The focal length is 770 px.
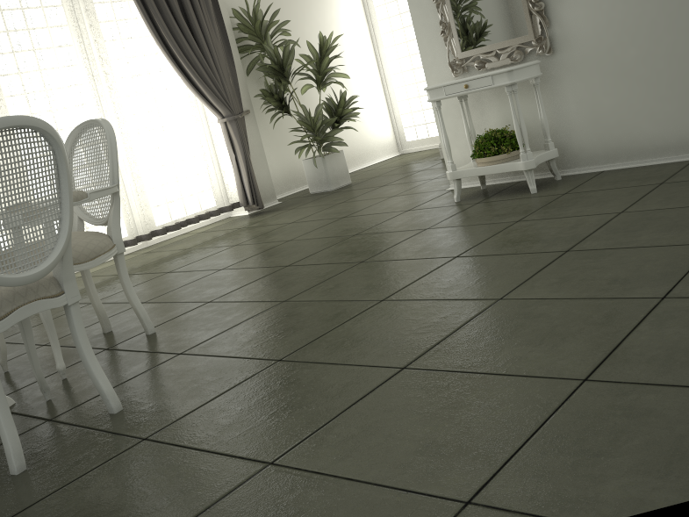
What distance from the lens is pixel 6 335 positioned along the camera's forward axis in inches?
183

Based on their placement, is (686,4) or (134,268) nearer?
(686,4)

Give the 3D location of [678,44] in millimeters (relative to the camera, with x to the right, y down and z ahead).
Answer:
(1991, -1269, 4442)

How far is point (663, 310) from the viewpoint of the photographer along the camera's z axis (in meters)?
2.39

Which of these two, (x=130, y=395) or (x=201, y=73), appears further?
(x=201, y=73)

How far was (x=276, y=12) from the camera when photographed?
25.0 ft

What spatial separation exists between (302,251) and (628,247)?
2250 mm

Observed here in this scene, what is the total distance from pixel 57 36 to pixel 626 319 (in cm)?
520

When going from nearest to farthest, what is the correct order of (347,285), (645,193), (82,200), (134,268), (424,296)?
1. (424,296)
2. (82,200)
3. (347,285)
4. (645,193)
5. (134,268)

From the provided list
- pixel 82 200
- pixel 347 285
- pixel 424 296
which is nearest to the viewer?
pixel 424 296

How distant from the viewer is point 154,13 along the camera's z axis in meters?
6.49

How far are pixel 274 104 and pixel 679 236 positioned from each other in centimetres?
510

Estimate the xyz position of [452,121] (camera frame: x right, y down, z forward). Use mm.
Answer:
(800, -1013, 5656)

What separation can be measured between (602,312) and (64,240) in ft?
5.85

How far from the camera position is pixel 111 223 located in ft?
12.0

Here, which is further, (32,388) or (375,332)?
(32,388)

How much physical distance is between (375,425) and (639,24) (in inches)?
138

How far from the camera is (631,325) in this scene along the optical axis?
234cm

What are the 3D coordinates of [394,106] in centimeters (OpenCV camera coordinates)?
(62, -189, 953)

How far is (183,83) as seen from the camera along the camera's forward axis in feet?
22.7

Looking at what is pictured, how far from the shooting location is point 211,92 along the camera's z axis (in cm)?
684

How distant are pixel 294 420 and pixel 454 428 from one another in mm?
528

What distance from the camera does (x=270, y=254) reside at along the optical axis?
5.04 m
